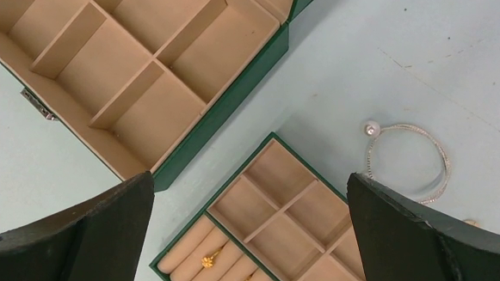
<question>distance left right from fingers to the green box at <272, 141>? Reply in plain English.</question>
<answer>It's 1.8 centimeters right.</answer>
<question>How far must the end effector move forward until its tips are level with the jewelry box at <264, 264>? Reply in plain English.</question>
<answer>Roughly 1.6 centimeters ahead of the tips.</answer>
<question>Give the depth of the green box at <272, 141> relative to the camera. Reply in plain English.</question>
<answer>The depth is 29.0 centimeters.</answer>
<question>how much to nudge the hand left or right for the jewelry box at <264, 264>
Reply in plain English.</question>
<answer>About 1.1 centimeters right, I think.</answer>
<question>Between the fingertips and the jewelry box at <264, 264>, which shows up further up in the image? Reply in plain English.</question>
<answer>In the image, the fingertips appear further up.</answer>
